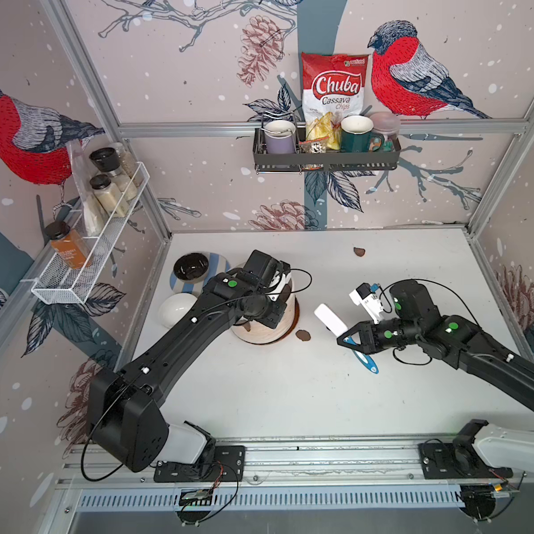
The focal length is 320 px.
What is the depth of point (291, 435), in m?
0.800
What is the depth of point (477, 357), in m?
0.520
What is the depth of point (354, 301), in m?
0.712
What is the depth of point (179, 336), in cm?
48.0
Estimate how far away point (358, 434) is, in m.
0.799
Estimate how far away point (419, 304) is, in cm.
59.4
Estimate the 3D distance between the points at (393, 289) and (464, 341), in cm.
15.4
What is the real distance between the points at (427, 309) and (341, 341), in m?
0.210
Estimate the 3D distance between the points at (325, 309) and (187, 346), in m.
0.351
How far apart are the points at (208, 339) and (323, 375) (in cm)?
46.4
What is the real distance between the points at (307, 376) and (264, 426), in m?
0.165
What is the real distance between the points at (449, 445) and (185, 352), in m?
0.673
